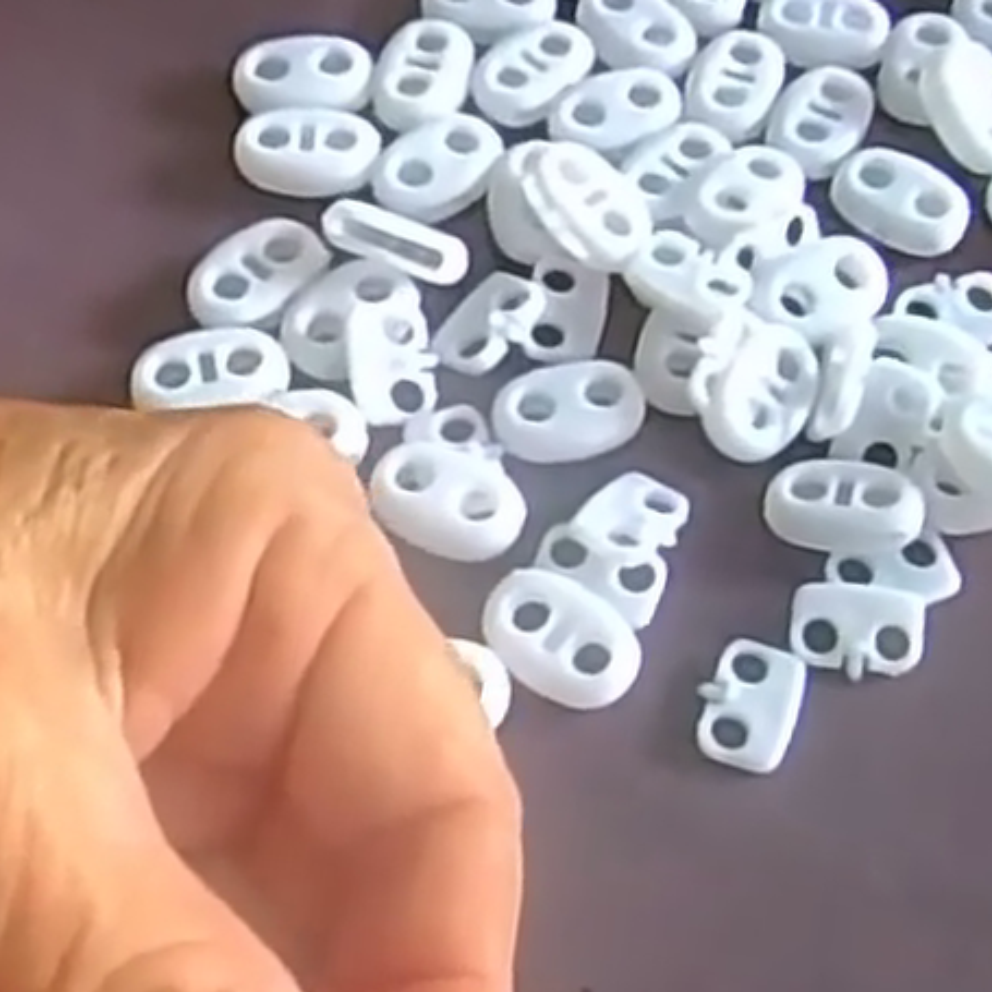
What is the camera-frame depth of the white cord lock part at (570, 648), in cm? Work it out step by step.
Edge pixels: (490, 594), (630, 687)
Actual size parallel to the image plane ≈ 2.3 cm
Size in pixels = √((630 - 490)² + (687 - 594)²) = 168 px
Focal length ≈ 1560 px
Depth = focal length · actual size / size in pixels = 1560 · 2.3 / 168 = 21.4 cm
